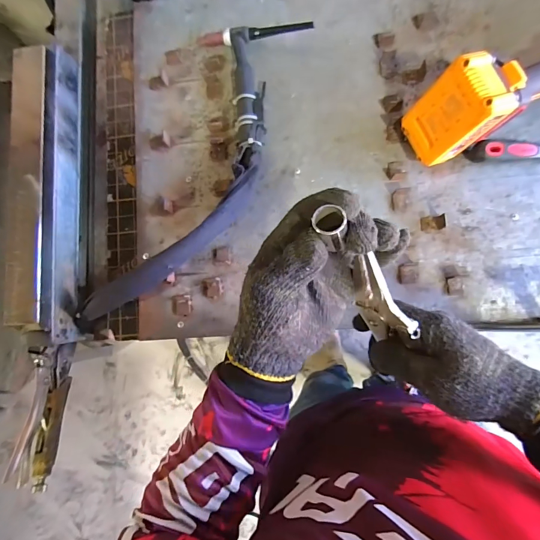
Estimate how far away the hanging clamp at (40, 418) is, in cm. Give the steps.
Edge pixels: (63, 343), (33, 492)
Physical span ≈ 20.6 cm
Apparent span = √((63 - 33)² + (492 - 343)²) = 152 px
Focal length ≈ 350 px
Distance = focal length · physical span / apparent span = 350 · 20.6 / 152 = 47.4 cm
